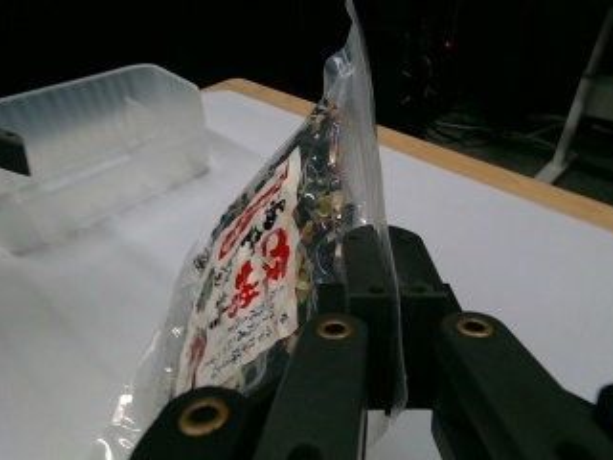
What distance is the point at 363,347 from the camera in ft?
0.212

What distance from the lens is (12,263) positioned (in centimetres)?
39.1

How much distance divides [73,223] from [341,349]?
41.5 cm

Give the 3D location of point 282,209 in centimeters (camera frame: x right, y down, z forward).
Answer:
(-0.9, -0.8, 16.5)

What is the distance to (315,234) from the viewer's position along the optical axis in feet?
0.442

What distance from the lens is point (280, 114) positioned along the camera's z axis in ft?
1.985

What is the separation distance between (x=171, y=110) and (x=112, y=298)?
24.7cm

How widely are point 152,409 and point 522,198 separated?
382mm

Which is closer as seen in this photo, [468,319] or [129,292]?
[468,319]

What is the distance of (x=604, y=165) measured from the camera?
1636 millimetres

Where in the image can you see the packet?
[265,259]

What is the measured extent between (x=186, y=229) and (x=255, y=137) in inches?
7.53

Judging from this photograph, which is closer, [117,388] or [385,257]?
[385,257]

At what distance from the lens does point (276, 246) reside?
0.521 ft

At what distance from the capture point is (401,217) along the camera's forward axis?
0.405m

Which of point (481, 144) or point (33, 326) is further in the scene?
point (481, 144)

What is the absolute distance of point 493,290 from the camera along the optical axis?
325 mm

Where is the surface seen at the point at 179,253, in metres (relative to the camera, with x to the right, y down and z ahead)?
(-0.113, 0.021, 0.385)
